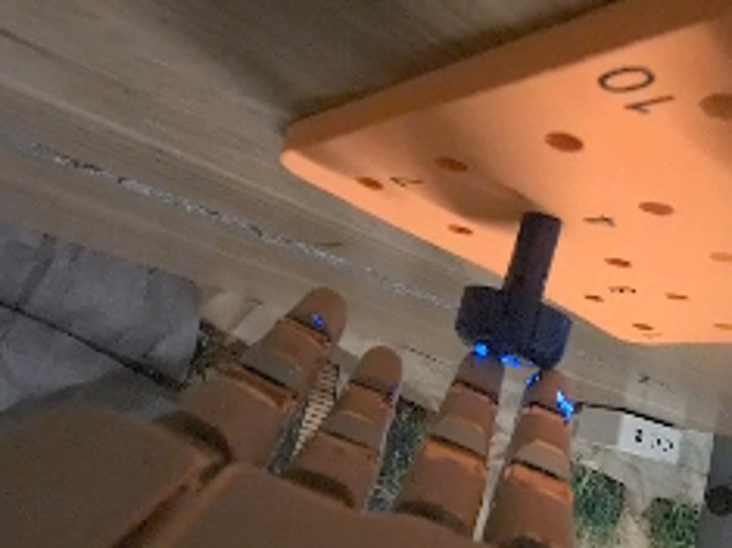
point (509,20) to the small rigid dark peg toy near (527,300) straight line	6.9 cm
the small rigid dark peg toy near (527,300) distance to camera	18.3 cm
depth gap point (409,82) vs point (714,48)	6.2 cm
